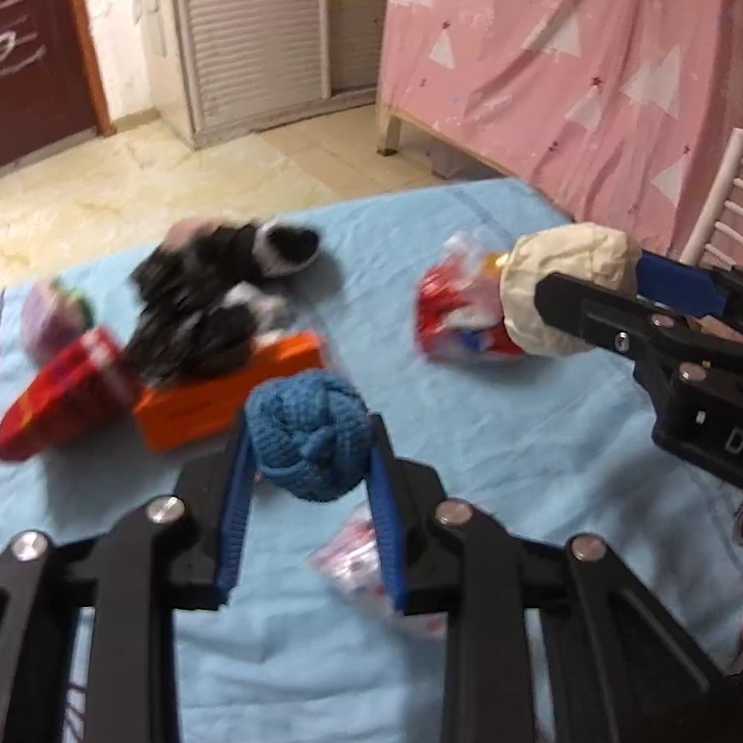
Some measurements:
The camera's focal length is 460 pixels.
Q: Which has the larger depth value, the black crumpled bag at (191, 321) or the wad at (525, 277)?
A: the black crumpled bag
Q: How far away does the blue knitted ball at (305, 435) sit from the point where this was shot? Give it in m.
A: 0.102 m
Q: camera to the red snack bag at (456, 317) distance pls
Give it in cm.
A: 22.8 cm
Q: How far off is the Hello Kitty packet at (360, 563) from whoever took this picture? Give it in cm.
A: 14.3 cm
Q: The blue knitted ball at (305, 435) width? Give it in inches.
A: 1.1 in
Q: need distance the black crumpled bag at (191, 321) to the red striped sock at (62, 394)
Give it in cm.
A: 6.6 cm
